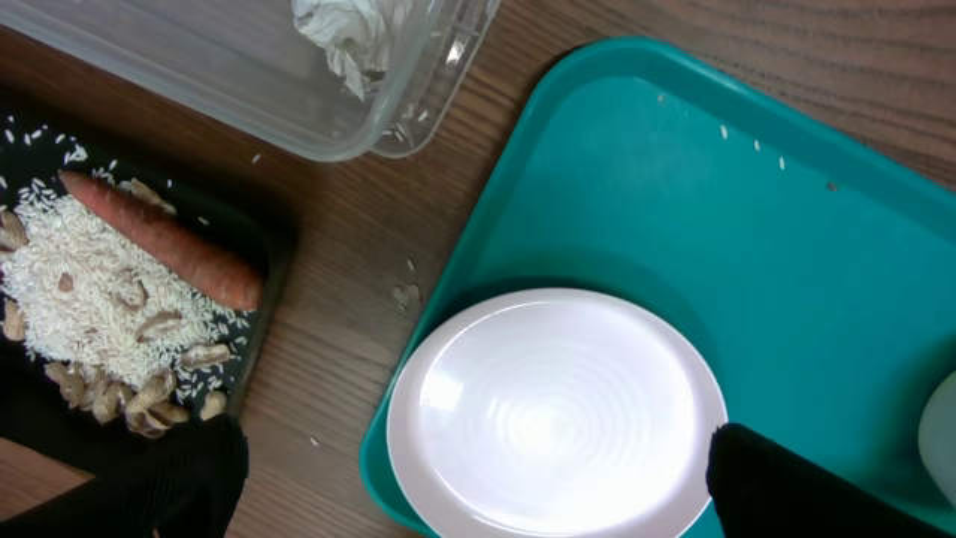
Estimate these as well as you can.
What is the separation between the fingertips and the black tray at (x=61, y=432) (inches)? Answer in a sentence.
The straight-line distance between the gripper tips and the black tray is 13.4 inches.
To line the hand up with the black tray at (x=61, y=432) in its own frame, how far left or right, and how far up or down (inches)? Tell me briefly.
It's 10.3 inches to the left and 6.0 inches down.
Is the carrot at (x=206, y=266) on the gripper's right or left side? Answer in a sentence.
To grasp the carrot, the jaws have to slide left.
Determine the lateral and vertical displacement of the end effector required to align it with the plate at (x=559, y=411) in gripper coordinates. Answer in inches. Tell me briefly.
Move 1.9 inches to the right and 5.0 inches down.
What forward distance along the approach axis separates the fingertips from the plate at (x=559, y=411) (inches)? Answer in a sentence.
Projected onto the approach axis, the distance from the fingertips to the plate at (x=559, y=411) comes to 5.9 inches.
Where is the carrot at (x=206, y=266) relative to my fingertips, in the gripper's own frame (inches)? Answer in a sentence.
Shift 5.5 inches to the left, 1.4 inches down and 5.9 inches forward.
